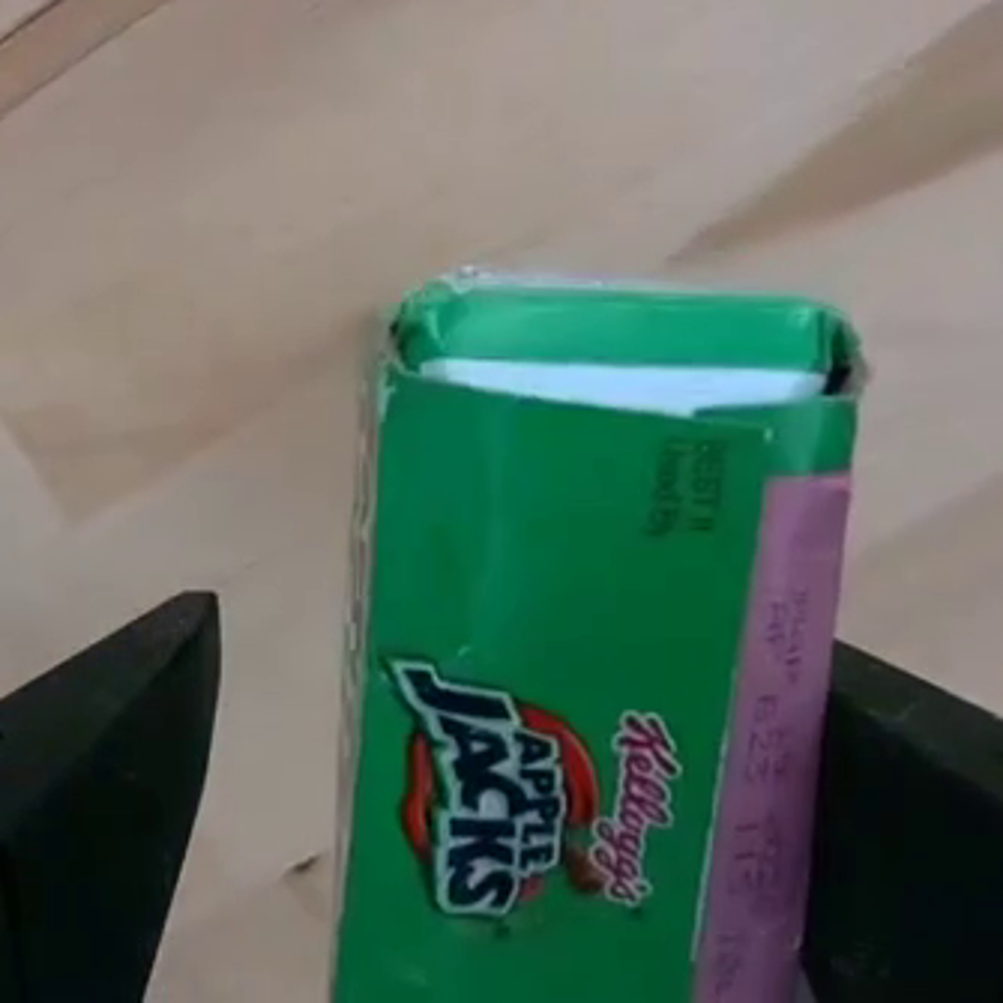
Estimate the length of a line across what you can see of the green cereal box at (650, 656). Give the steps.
Physical size ~ 3.7 cm
Edge pixels: (350, 633), (828, 671)
Size in pixels = sqrt((828 - 350)**2 + (671 - 633)**2) = 480 px
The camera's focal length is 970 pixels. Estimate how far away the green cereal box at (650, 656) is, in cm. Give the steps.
Distance from the camera = focal length * physical size / size in pixels = 970 * 3.7 / 480 = 7.5 cm
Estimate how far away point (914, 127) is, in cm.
19.2
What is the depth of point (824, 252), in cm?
19.5
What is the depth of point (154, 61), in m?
0.187
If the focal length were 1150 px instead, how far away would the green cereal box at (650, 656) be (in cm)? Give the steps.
Distance from the camera = focal length * physical size / size in pixels = 1150 * 3.7 / 480 = 8.9 cm
